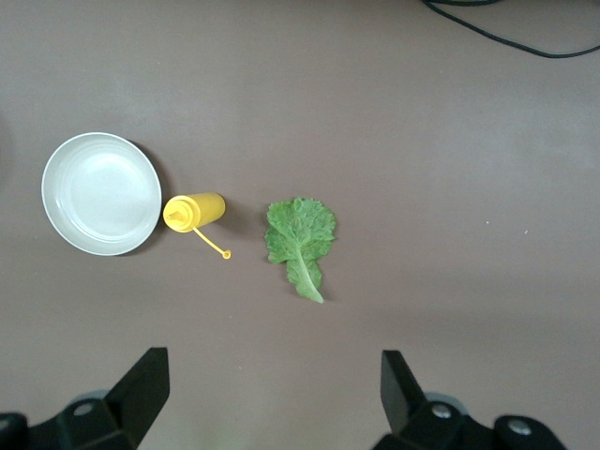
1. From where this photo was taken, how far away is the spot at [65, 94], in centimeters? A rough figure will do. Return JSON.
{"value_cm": 59}
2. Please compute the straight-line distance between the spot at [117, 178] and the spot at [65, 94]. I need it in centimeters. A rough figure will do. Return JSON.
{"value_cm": 16}
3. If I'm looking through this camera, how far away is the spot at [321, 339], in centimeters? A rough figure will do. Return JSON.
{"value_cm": 63}
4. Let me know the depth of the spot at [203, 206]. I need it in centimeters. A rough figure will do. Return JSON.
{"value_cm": 51}
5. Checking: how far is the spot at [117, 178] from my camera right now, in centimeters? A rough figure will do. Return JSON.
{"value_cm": 60}
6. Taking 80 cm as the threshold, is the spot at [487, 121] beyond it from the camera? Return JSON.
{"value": false}
